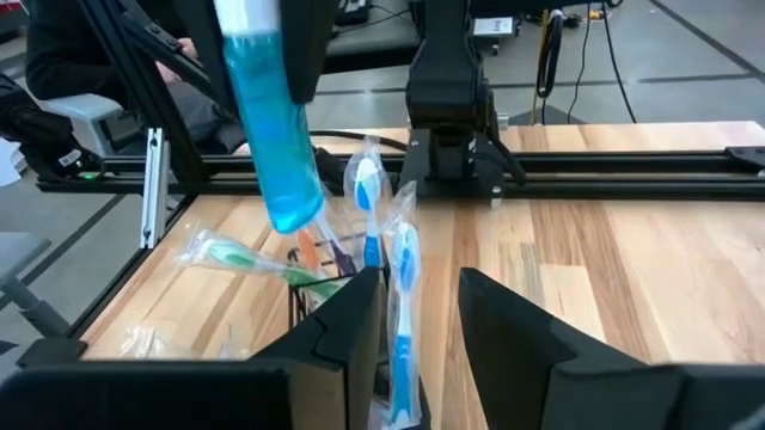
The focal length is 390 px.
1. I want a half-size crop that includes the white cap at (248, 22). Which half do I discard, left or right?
right
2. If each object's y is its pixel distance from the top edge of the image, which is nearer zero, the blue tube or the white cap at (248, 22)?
the white cap
